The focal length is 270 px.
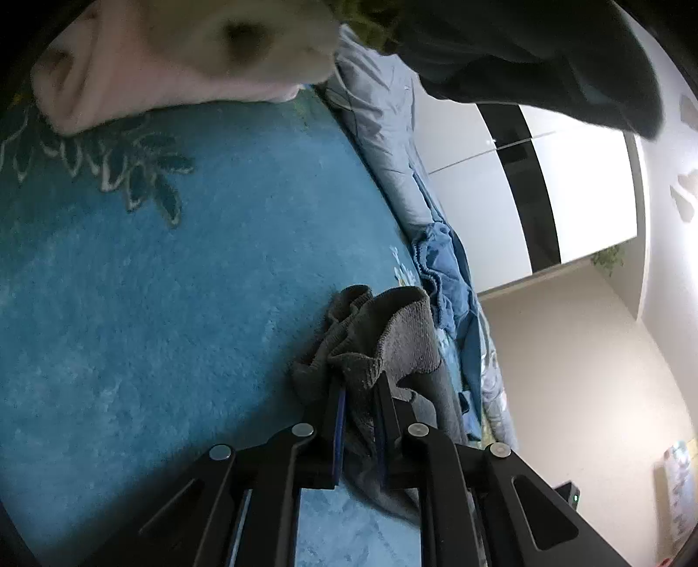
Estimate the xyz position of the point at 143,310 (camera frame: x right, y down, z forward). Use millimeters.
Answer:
(-70, 1, 69)

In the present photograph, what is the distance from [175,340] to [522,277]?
2288 millimetres

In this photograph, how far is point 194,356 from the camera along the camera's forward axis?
0.083 m

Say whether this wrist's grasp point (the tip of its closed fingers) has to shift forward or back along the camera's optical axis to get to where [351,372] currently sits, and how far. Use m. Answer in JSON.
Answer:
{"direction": "back", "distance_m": 0.021}

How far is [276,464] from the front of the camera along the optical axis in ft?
0.204

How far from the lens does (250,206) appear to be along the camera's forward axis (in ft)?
0.439

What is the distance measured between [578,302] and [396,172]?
3.402m

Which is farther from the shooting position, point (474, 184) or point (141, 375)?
point (474, 184)

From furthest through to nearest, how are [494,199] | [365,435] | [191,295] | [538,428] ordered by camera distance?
[538,428]
[494,199]
[365,435]
[191,295]

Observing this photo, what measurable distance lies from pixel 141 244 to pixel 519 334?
11.062ft

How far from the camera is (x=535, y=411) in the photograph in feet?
6.433

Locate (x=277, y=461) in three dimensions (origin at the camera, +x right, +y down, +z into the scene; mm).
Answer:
(-21, 43, 63)

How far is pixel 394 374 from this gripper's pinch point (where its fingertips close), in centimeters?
2.1

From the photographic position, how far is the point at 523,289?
319.8 cm

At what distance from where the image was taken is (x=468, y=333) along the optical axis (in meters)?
0.567

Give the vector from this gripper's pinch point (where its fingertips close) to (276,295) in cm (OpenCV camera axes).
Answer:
(-3.9, -4.1, 0.3)

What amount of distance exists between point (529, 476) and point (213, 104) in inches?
9.33

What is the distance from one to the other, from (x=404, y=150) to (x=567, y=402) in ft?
8.591

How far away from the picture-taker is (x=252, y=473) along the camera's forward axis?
63 mm

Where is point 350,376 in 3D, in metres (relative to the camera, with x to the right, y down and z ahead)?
(-0.001, 0.029, 0.110)

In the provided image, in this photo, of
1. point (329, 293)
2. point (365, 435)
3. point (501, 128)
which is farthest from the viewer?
point (501, 128)

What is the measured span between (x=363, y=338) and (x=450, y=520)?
98 mm

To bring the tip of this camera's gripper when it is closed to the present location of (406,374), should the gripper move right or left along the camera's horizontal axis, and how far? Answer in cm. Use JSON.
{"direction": "right", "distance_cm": 3.0}

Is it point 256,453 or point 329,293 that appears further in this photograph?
point 329,293

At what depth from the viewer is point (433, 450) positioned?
2.62 inches

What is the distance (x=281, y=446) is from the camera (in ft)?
0.227

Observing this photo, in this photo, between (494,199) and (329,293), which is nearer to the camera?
(329,293)
